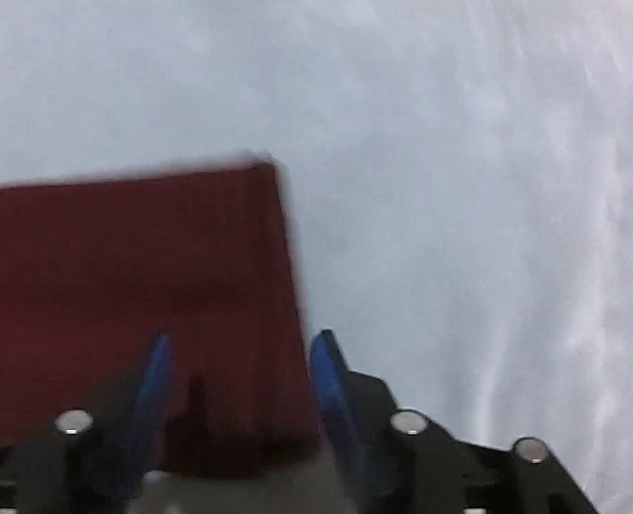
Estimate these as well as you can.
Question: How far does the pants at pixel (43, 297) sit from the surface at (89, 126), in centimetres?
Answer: 12.4 centimetres

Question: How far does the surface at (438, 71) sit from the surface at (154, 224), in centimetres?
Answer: 18.1 centimetres

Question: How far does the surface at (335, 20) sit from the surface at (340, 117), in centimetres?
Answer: 8.7 centimetres

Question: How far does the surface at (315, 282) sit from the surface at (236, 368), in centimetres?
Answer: 5.1 centimetres

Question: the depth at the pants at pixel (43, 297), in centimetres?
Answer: 17.4 centimetres

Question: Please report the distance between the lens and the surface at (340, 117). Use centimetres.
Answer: 22.3 centimetres

